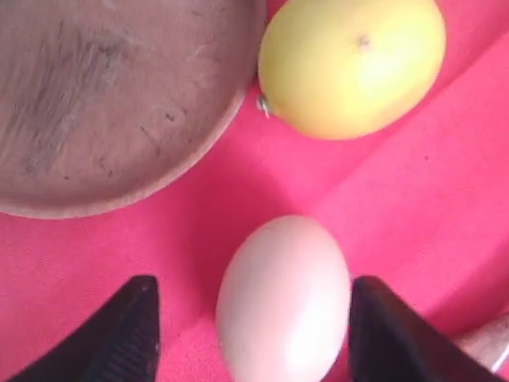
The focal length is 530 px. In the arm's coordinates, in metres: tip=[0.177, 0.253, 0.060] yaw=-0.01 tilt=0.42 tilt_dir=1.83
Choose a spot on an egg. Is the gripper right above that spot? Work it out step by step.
Egg: at (282, 306)
Going straight down, the gripper lands at: (269, 287)
Error right in the image ~ 0.004 m
Error up in the image ~ -0.005 m
Image right, in the arm's axes = (cos(yaw), sin(yaw)) = (cos(-0.01), sin(-0.01)) = (1.000, -0.010)
Image up, in the arm's axes = (-sin(yaw), cos(yaw)) = (0.010, 1.000)
Move = error right * image right + error up * image up = 0.004 * (1.000, -0.010) + (-0.005) * (0.010, 1.000) = (0.004, -0.005) m
Goal = tip + move = (0.177, 0.253) + (0.004, -0.005) = (0.181, 0.248) m
Length of the move = sqrt(0.004**2 + (-0.005)**2) = 0.006 m
Lined up (within 0.02 m)? 0.006 < 0.02, so yes
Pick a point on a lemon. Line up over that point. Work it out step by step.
Lemon: at (351, 48)
Going straight down, the gripper lands at: (269, 287)
Error right in the image ~ 0.023 m
Error up in the image ~ 0.070 m
Image right, in the arm's axes = (cos(yaw), sin(yaw)) = (cos(-0.01), sin(-0.01)) = (1.000, -0.010)
Image up, in the arm's axes = (-sin(yaw), cos(yaw)) = (0.010, 1.000)
Move = error right * image right + error up * image up = 0.023 * (1.000, -0.010) + 0.070 * (0.010, 1.000) = (0.024, 0.070) m
Goal = tip + move = (0.177, 0.253) + (0.024, 0.070) = (0.201, 0.323) m
Length of the move = sqrt(0.024**2 + 0.070**2) = 0.074 m
Lined up before moving (within 0.02 m)? 0.074 >= 0.02, so no
